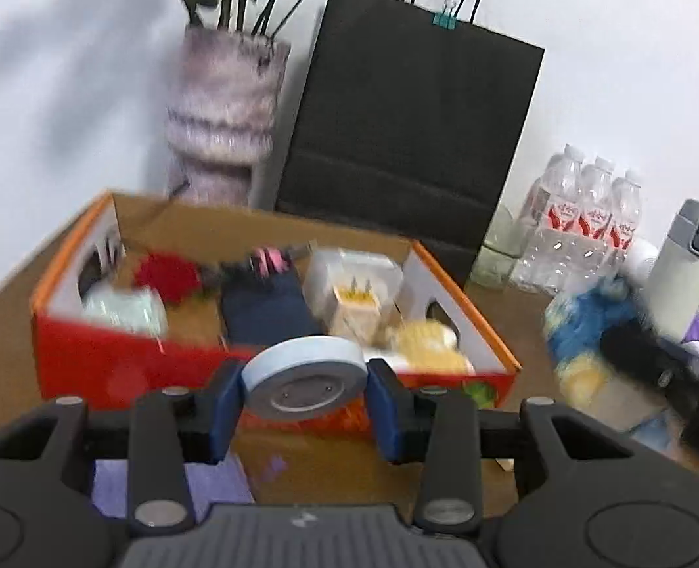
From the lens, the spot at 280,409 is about 14 centimeters away.
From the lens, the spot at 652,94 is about 62 centimeters away.
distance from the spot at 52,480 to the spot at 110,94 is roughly 65 centimeters
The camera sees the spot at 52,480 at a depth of 6 centimeters.
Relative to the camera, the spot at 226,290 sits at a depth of 41 centimeters.
